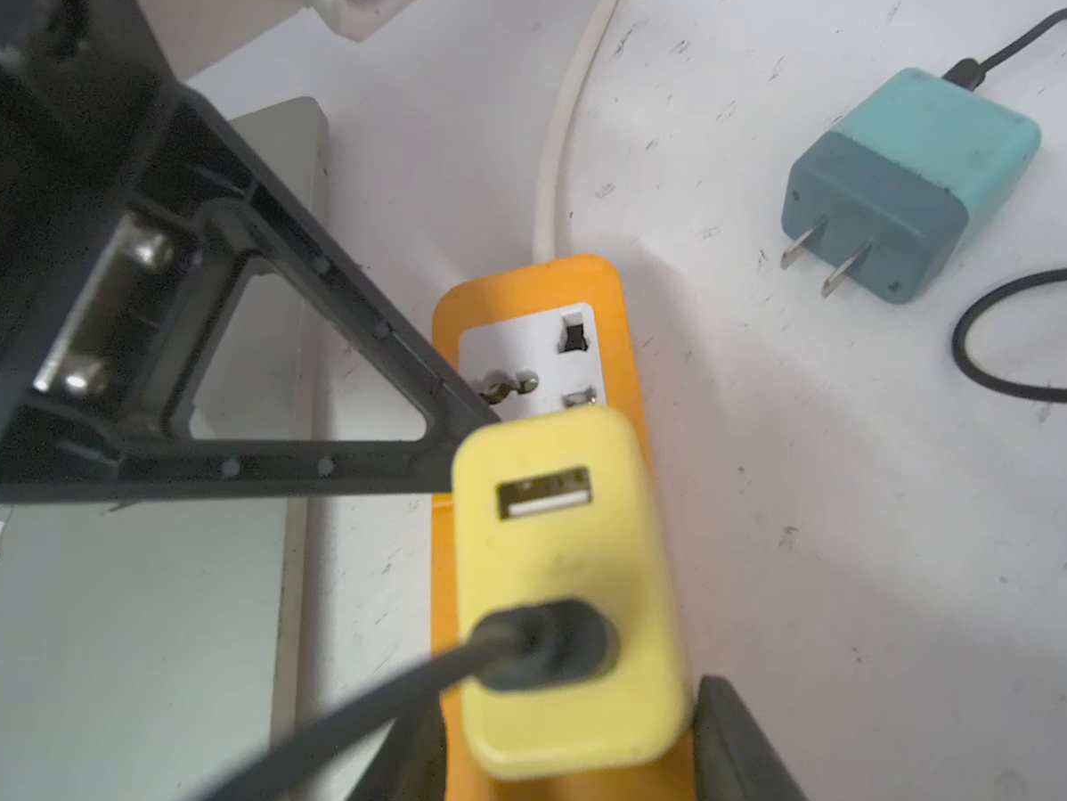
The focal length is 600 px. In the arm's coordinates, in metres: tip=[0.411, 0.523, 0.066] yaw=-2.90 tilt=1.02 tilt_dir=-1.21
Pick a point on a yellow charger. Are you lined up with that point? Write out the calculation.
Yellow charger: at (557, 560)
Going straight down, the gripper lands at: (514, 709)
Error right in the picture: about 0.010 m
Error up in the picture: about 0.016 m
Picture right, in the arm's axes = (cos(yaw), sin(yaw)) = (cos(-2.90), sin(-2.90)) = (-0.971, -0.239)
Picture up, in the arm's axes = (-sin(yaw), cos(yaw)) = (0.239, -0.971)
Move = error right * picture right + error up * picture up = 0.010 * (-0.971, -0.239) + 0.016 * (0.239, -0.971) = (-0.006, -0.018) m
Target = tip + move = (0.411, 0.523) + (-0.006, -0.018) = (0.405, 0.505) m
Length of the move = sqrt((-0.006)^2 + (-0.018)^2) = 0.019 m
Lined up (within 0.02 m)? 0.019 < 0.02, so yes
